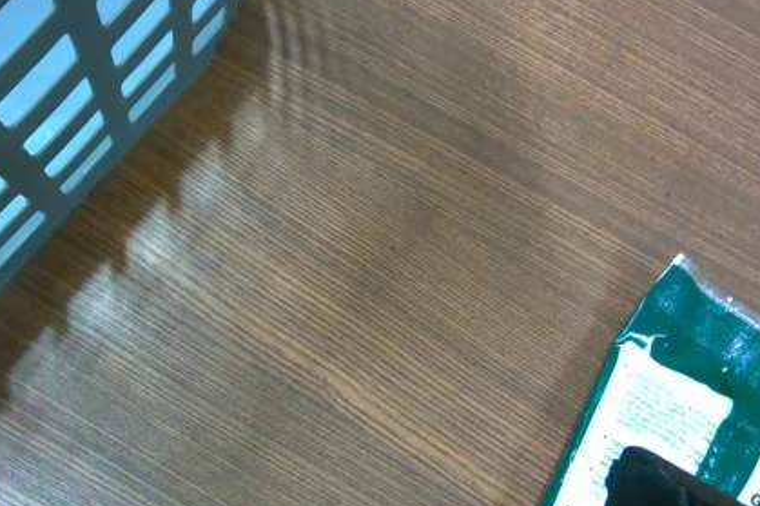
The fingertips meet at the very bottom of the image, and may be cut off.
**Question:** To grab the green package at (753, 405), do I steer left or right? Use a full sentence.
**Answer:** Relative to the end effector, the green package at (753, 405) falls on the right.

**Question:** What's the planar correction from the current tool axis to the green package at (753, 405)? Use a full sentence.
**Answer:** In the gripper's frame, pointing the fingers straight at the green package at (753, 405) calls for a shift of 19.9 centimetres right and 9.1 centimetres down.

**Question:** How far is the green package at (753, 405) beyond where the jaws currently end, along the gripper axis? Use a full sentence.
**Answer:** Along the tool axis, the green package at (753, 405) sits beyond the tool tip by 13.5 centimetres.

